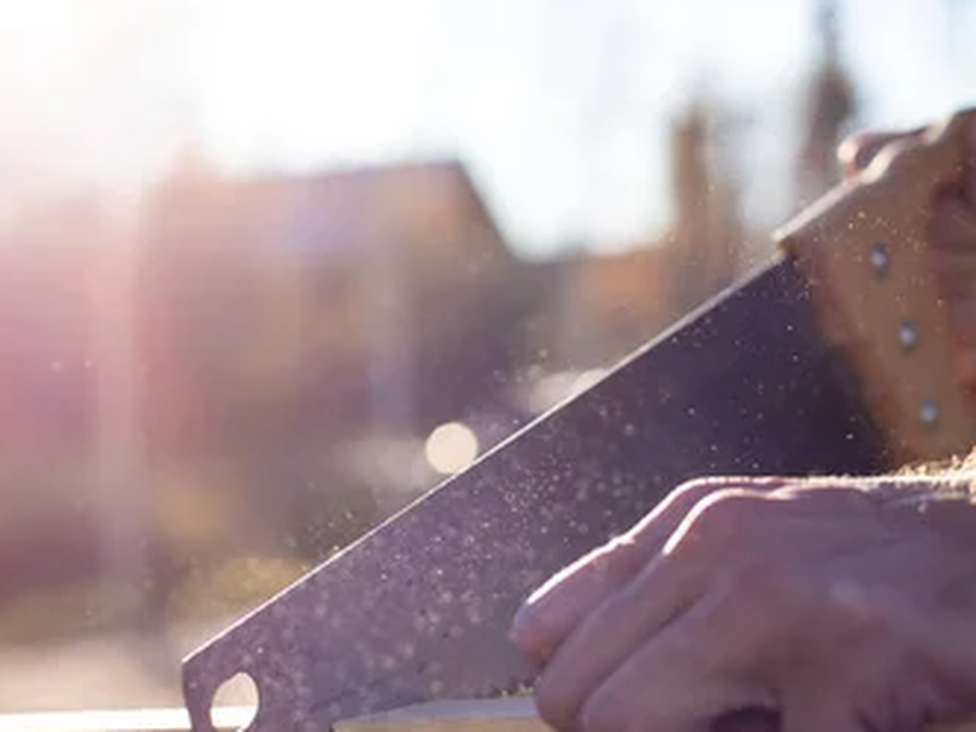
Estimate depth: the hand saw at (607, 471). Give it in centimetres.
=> 106.5
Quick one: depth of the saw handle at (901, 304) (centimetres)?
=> 116.0
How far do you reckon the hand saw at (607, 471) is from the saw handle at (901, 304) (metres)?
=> 0.171
